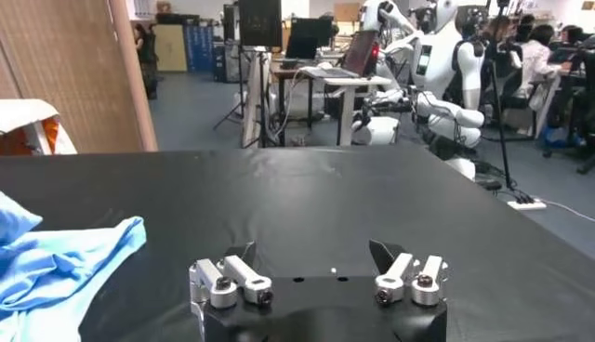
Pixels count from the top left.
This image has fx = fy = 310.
Let me know the depth of the T-shirt at pixel x=64, y=256. No need to be exact.
335 mm.
Let me know the depth of the spot at x=457, y=269. No need to be exact.
359 mm.
Let me know the depth of the spot at x=569, y=168. No need to be exact.
2691 mm.
Let me know the depth of the spot at x=444, y=110. No need to be exact.
1500 mm.
